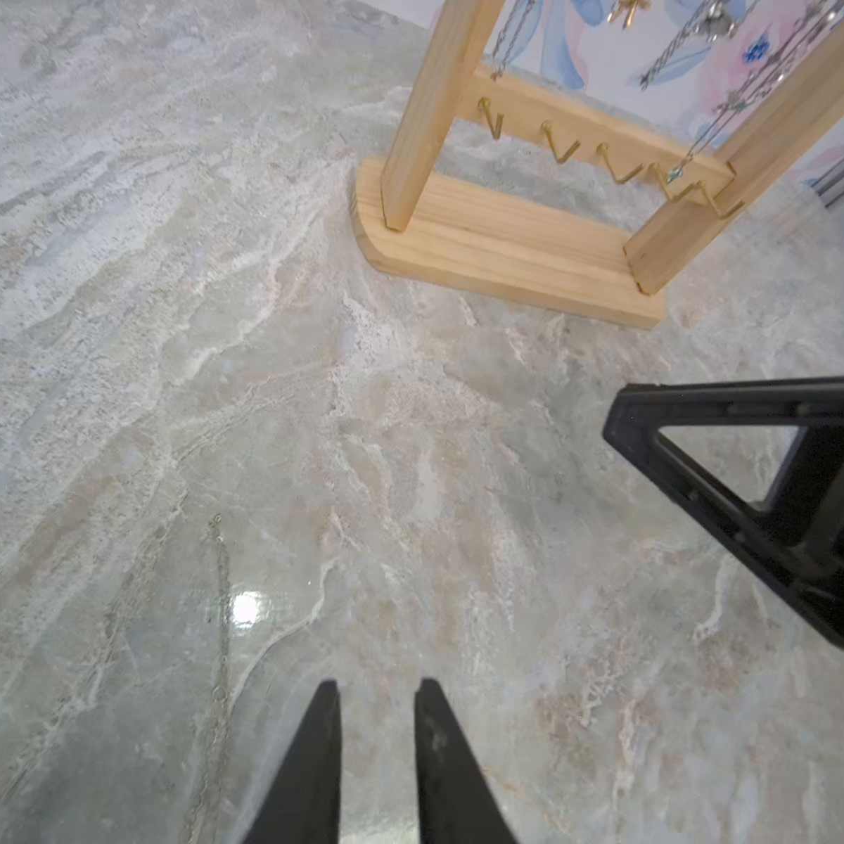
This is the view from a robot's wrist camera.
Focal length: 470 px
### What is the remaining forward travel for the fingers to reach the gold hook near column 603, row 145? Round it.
Close to 25 cm.

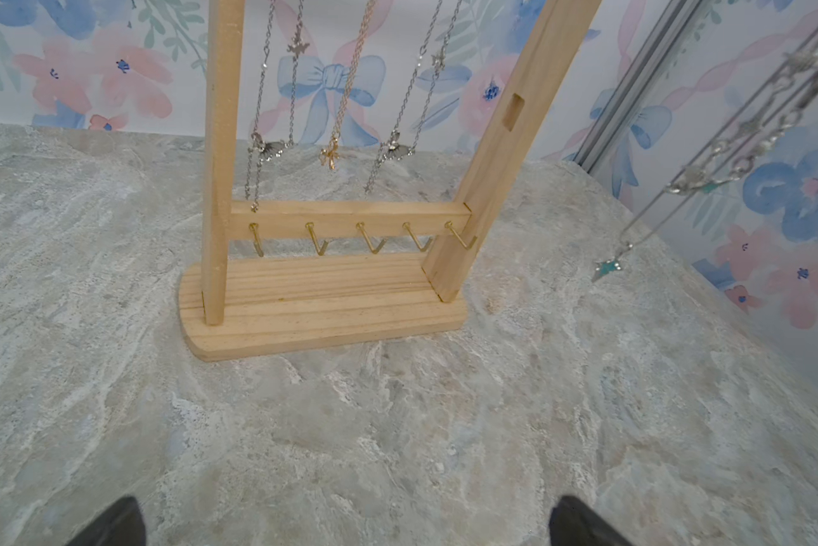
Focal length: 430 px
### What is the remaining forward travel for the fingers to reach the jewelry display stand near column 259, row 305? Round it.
Close to 23 cm.

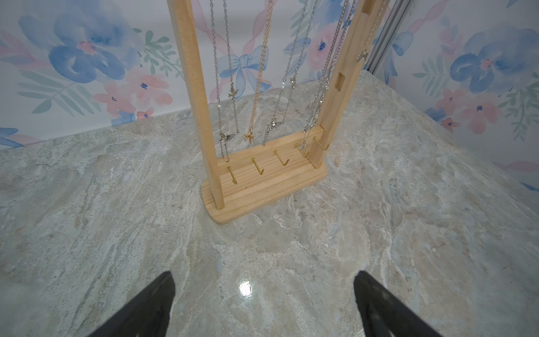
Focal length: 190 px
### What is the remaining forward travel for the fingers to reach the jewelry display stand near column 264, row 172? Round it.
Close to 27 cm.

